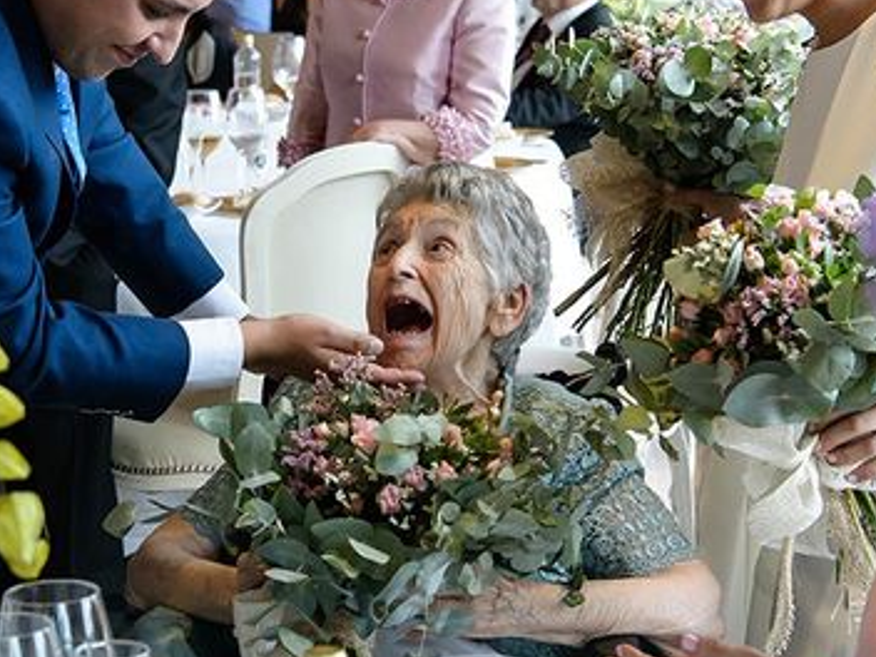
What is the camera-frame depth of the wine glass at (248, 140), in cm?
537.5
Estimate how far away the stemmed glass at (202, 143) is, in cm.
627.3
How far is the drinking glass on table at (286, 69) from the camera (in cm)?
700.0
